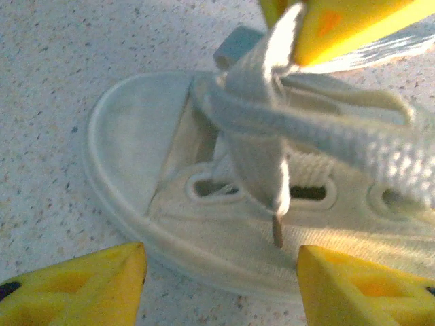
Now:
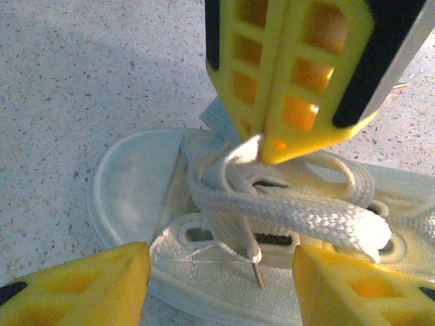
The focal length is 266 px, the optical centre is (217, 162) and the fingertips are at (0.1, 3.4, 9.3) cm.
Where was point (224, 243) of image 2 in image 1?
[243, 191]
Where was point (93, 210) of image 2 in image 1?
[88, 159]
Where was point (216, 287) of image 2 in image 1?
[228, 249]
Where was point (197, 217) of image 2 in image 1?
[208, 168]
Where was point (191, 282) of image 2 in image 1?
[199, 243]
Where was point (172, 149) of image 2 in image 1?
[179, 91]
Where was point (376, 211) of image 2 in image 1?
out of view
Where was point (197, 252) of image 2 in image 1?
[207, 208]
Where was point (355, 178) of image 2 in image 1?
[414, 114]
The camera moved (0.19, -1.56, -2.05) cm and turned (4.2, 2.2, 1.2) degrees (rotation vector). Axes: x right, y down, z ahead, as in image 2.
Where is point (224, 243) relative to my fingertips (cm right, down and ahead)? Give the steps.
In image 1: (243, 191)
Lens distortion: small
With the camera's turn undone = (243, 191) rotated by (-4.2, -2.2, -1.2) degrees = (234, 210)
Shift in y = 210 − 243 = -33 px
Pixels from centre = 210 − 162 = 48 px
Depth = (focal length × move down − pixels from centre × move ahead) ÷ shift = (266 × (-1.56) − 48 × (-2.05)) ÷ (-33) = (-414.96 − (-98.4)) ÷ (-33) = -316.56 ÷ (-33) = 9.6 cm
Right of the camera = (x − centre x) × depth ÷ focal length = (224 − 217) × 9.6 ÷ 266 = 0.3 cm
Down from the camera = (y − centre y) × depth ÷ focal length = (243 − 162) × 9.6 ÷ 266 = 2.9 cm
Offset = (right, down, depth) − fingertips = (0.3, 2.9, 9.6) − (0.1, 3.4, 9.3) = (0.2, -0.5, 0.3) cm
If I closed now, would that point be between the fingertips? yes
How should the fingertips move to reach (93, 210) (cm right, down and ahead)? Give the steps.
In image 1: (88, 159)
Lens distortion: small
With the camera's turn undone = (88, 159) rotated by (-4.2, -2.2, -1.2) degrees = (75, 182)
Shift in y = 182 − 210 = -28 px
Pixels from centre = 182 − 162 = 20 px
Depth = (focal length × move down − pixels from centre × move ahead) ÷ shift = (266 × (-1.56) − 20 × (-2.05)) ÷ (-28) = (-414.96 − (-41)) ÷ (-28) = -373.96 ÷ (-28) = 13.4 cm
Right of the camera = (x − centre x) × depth ÷ focal length = (93 − 217) × 13.4 ÷ 266 = -6.2 cm
Down from the camera = (y − centre y) × depth ÷ focal length = (210 − 162) × 13.4 ÷ 266 = 2.4 cm
Offset = (right, down, depth) − fingertips = (-6.2, 2.4, 13.4) − (0.1, 3.4, 9.3) = (-6.3, -1.0, 4.1) cm
If I closed now, would that point be between the fingertips? no
